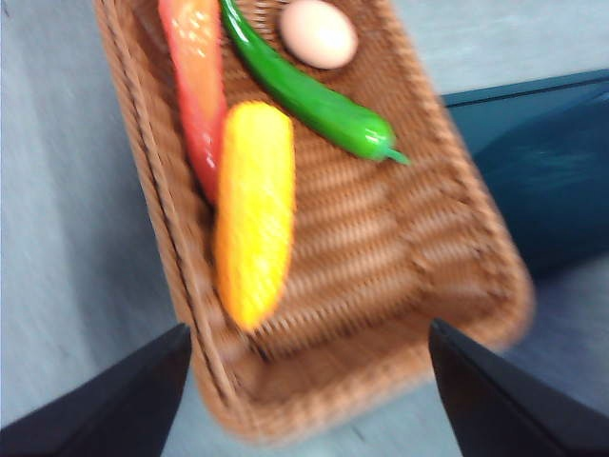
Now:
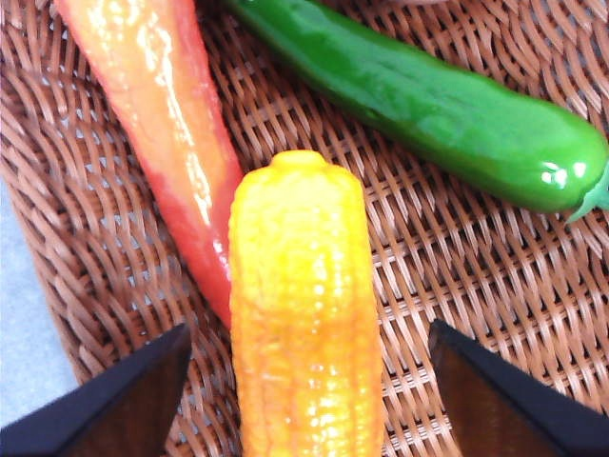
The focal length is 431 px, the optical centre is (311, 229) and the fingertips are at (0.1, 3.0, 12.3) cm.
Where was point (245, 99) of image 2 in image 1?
[231, 88]
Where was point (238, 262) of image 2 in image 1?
[232, 141]
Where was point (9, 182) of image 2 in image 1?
[115, 68]
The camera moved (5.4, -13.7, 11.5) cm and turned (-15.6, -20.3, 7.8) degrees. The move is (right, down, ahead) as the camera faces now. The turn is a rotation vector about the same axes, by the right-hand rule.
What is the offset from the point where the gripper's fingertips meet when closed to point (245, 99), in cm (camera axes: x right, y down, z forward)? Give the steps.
Same point in image 1: (231, 88)
Lens distortion: small
Without the rotation = (231, 88) rotated by (15.6, 20.3, -7.8) degrees = (356, -53)
Disparity in y = -53 - 99 = -152 px
Pixels from centre = -53 - 229 = -282 px
Depth = (focal length × move down - pixels from centre × move ahead) / disparity = (431 × (-13.7) - (-282) × 11.5) / (-152) = (-5904.7 - (-3243)) / (-152) = -2661.7 / (-152) = 17.5 cm
Right of the camera = (x - centre x) × depth / focal length = (245 - 311) × 17.5 / 431 = -2.7 cm
Down from the camera = (y - centre y) × depth / focal length = (99 - 229) × 17.5 / 431 = -5.3 cm
Offset = (right, down, depth) - fingertips = (-2.7, -5.3, 17.5) - (0.1, 3.0, 12.3) = (-2.8, -8.3, 5.2) cm
Between the fingers? no
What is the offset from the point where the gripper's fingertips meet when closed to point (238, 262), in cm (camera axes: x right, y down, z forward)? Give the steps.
Same point in image 1: (232, 141)
Lens distortion: small
Without the rotation = (232, 141) rotated by (15.6, 20.3, -7.8) degrees = (366, 11)
Disparity in y = 11 - 262 = -251 px
Pixels from centre = 11 - 229 = -218 px
Depth = (focal length × move down - pixels from centre × move ahead) / disparity = (431 × (-13.7) - (-218) × 11.5) / (-251) = (-5904.7 - (-2507)) / (-251) = -3397.7 / (-251) = 13.5 cm
Right of the camera = (x - centre x) × depth / focal length = (238 - 311) × 13.5 / 431 = -2.3 cm
Down from the camera = (y - centre y) × depth / focal length = (262 - 229) × 13.5 / 431 = 1.0 cm
Offset = (right, down, depth) - fingertips = (-2.3, 1.0, 13.5) - (0.1, 3.0, 12.3) = (-2.4, -2.0, 1.2) cm
Between the fingers? no
